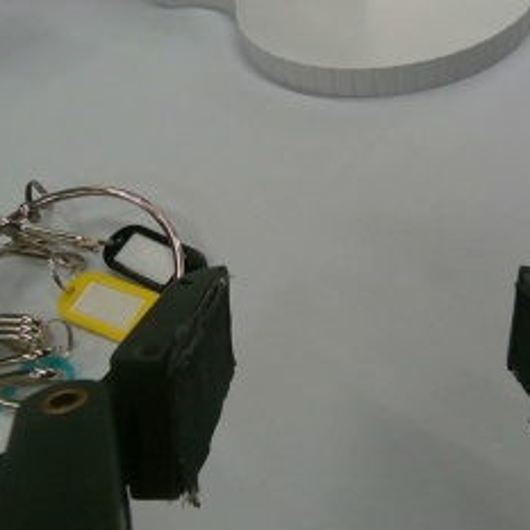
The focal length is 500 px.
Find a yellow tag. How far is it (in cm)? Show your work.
Pixel: (103, 303)
Edges: (95, 331), (116, 278)
Apparent span = sqrt((116 - 95)^2 + (331 - 278)^2) = 57 px
Actual span ≈ 2.2 cm
Depth = focal length * actual span / apparent span = 500 * 2.2 / 57 = 19.3 cm
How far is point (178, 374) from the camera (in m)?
0.070
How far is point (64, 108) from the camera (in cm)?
27.4
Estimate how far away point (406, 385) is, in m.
0.156
